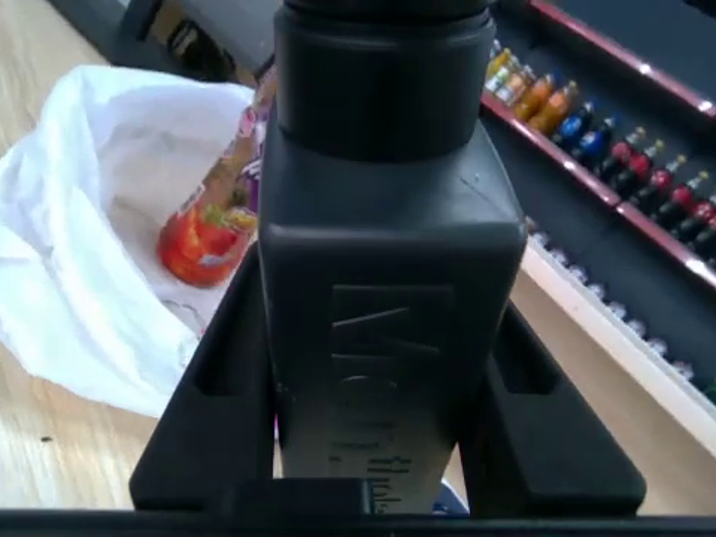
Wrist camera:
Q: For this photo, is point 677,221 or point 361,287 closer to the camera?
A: point 361,287
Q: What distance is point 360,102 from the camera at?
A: roughly 6.4 cm
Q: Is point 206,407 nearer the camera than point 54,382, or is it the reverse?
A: point 206,407
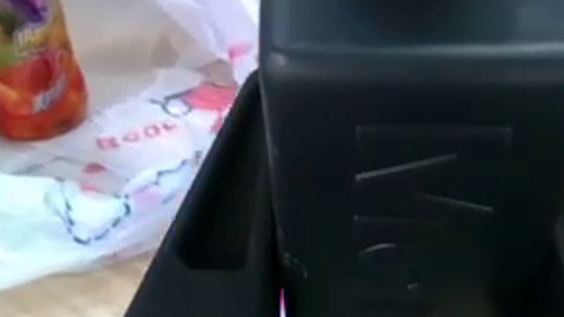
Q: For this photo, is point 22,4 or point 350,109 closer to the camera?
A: point 350,109
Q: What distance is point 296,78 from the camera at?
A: roughly 6.0 cm
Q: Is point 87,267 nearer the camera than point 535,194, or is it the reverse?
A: point 535,194
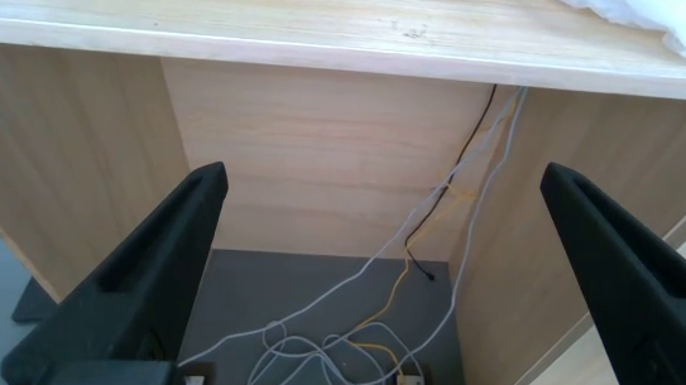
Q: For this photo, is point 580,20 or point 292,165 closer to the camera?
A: point 580,20
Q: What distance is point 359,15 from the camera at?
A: roughly 32.5 cm
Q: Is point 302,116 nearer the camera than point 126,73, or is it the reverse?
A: point 126,73
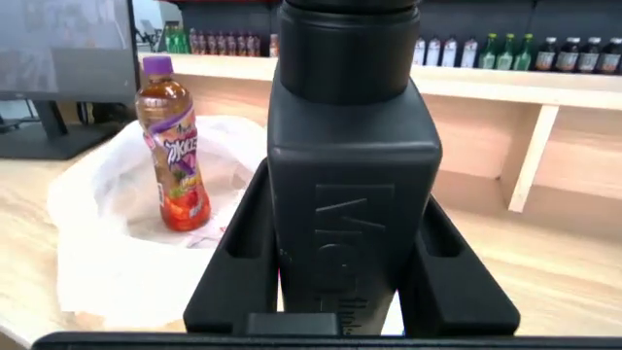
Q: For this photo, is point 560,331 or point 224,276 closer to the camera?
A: point 224,276
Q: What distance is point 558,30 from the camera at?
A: roughly 160.1 cm
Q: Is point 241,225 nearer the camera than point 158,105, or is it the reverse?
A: point 241,225
